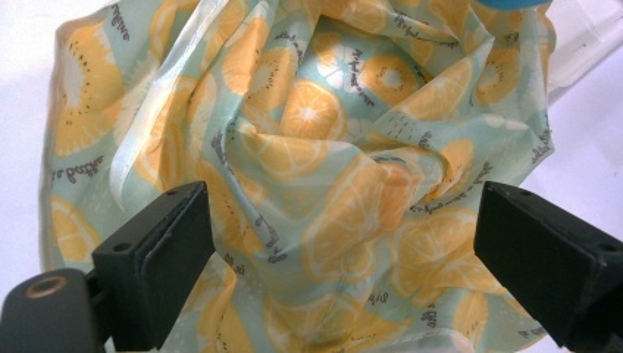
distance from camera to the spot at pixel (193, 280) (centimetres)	8.3
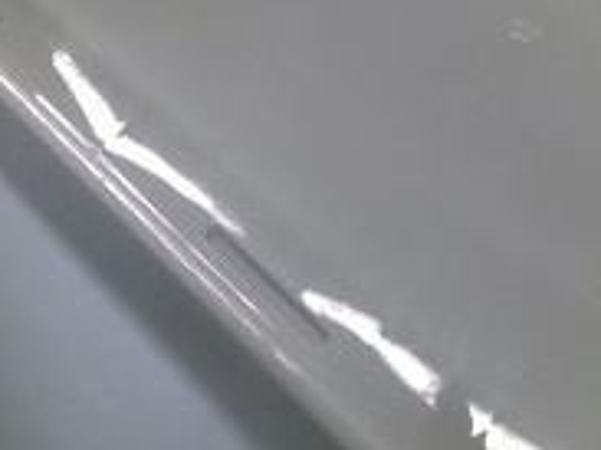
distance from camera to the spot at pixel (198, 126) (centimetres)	16.9
